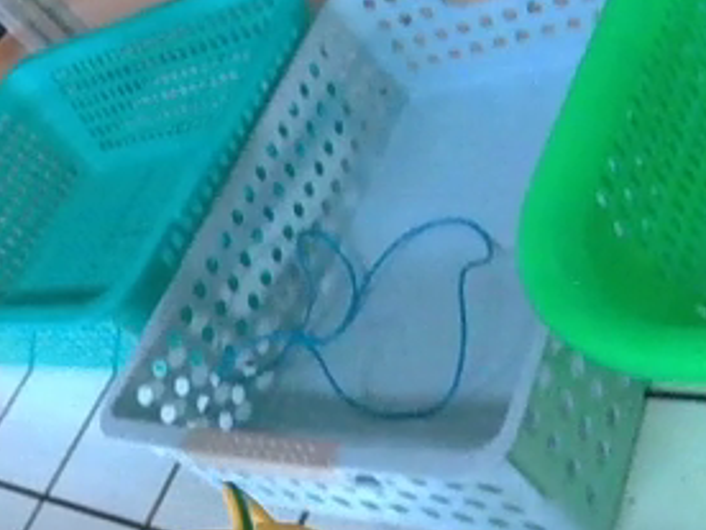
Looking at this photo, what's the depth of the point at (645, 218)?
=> 36.5 cm
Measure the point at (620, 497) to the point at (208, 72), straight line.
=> 41.6 cm
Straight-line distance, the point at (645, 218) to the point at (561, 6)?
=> 18.9 cm
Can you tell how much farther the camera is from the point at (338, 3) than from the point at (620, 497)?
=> 19.7 cm
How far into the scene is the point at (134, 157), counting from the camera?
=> 77.4 cm
